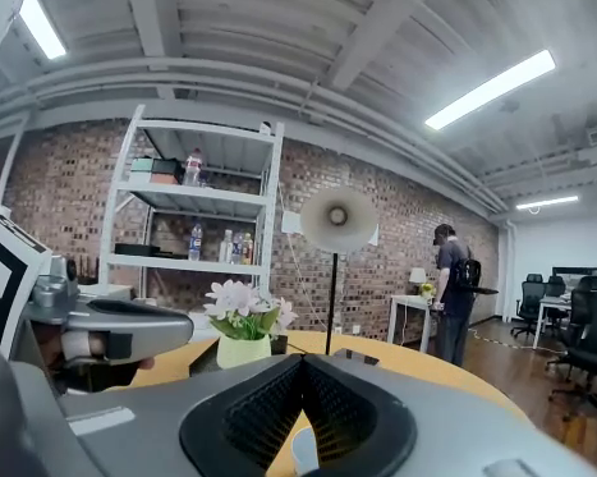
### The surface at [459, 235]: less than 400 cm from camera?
Yes.

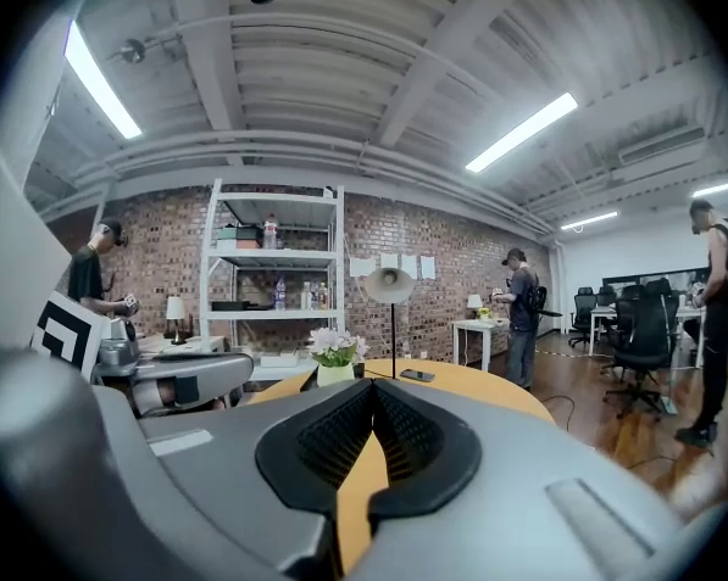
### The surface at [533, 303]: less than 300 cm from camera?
Yes.

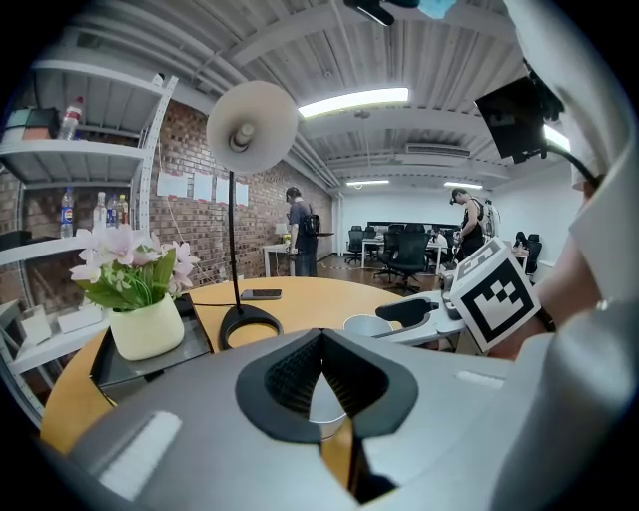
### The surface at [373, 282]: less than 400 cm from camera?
Yes.

